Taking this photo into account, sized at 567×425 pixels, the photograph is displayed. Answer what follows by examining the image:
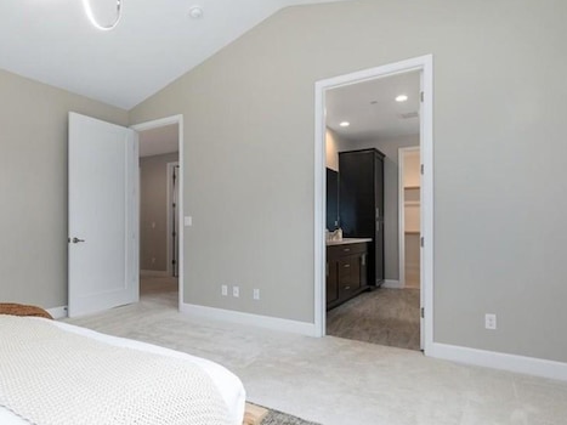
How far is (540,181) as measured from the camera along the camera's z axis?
258 centimetres

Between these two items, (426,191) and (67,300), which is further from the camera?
(67,300)

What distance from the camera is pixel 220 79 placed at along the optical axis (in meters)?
4.01

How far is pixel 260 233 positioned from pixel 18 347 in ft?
8.80

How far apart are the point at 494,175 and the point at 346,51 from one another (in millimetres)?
1614

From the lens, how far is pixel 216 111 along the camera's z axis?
159 inches

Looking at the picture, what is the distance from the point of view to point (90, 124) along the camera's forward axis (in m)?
4.08

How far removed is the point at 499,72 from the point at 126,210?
159 inches

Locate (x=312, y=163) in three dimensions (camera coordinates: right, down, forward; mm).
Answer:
(259, -449, 3425)

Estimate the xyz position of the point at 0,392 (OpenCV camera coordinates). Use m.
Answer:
(-0.66, 0.42, 0.80)

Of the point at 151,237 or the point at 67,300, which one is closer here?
the point at 67,300

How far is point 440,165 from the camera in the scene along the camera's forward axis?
9.46ft

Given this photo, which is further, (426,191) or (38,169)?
(38,169)

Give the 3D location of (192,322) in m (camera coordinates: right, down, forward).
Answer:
(-0.95, 1.15, 3.70)

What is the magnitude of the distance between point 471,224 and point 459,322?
0.74m

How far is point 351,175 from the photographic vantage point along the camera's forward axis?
6109mm

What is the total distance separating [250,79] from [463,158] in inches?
85.7

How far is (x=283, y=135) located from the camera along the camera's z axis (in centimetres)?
359

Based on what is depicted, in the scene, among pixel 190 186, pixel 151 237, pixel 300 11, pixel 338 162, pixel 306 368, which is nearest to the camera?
pixel 306 368

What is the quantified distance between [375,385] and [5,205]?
3685 mm

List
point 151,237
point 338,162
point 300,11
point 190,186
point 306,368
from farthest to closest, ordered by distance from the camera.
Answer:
point 151,237 > point 338,162 > point 190,186 > point 300,11 > point 306,368

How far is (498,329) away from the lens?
265 cm

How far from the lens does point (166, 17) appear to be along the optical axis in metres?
3.36
